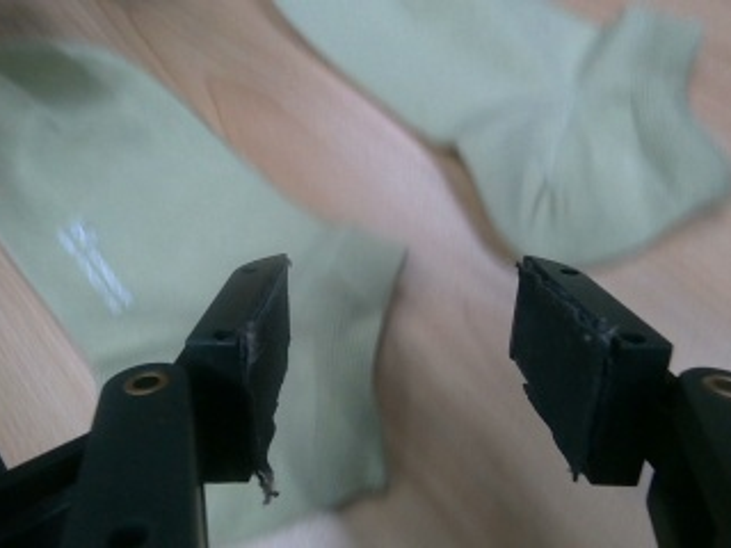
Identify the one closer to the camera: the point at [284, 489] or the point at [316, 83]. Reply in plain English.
The point at [284, 489].
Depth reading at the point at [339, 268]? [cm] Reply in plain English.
15.2cm.
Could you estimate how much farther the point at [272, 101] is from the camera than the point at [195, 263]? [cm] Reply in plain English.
The point at [272, 101] is farther by 2.7cm.
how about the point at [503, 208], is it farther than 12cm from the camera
Yes.
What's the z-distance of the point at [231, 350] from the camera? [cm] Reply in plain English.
Looks like 7.0cm.
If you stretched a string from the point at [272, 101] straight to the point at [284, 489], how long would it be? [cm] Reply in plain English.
Straight line: 13.0cm.
